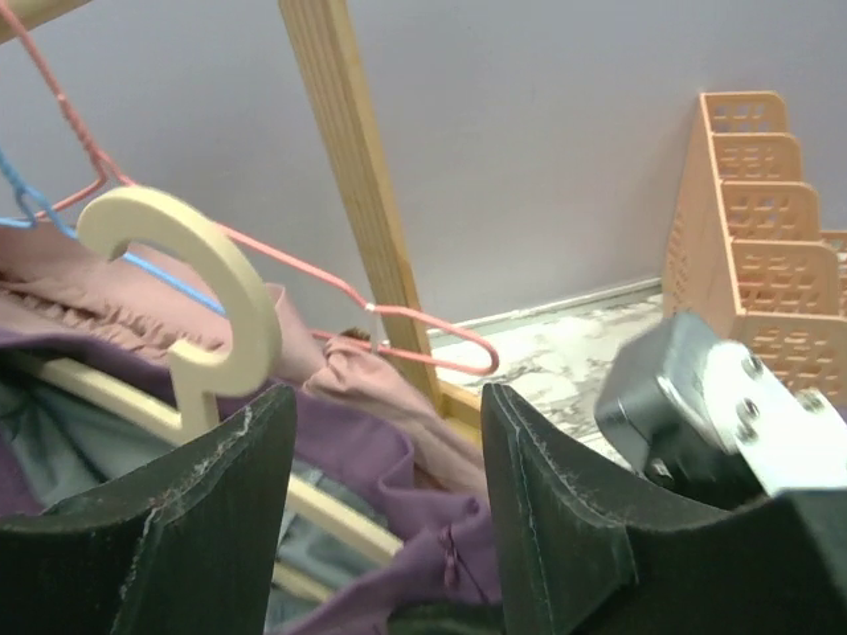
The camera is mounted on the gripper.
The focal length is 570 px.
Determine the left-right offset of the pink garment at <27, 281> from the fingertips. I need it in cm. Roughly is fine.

Should be 24 centimeters to the left.

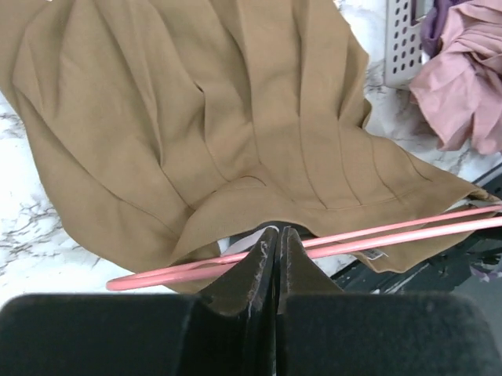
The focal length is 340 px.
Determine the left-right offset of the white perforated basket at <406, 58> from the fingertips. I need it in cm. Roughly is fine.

Should be 14 centimeters to the right.

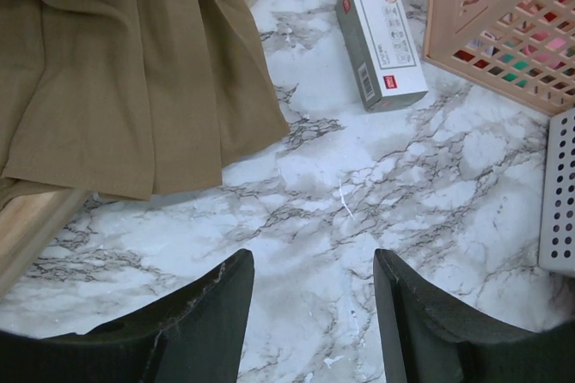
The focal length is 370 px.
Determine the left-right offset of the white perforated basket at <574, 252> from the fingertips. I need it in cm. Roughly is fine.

Should be 26 centimeters to the right.

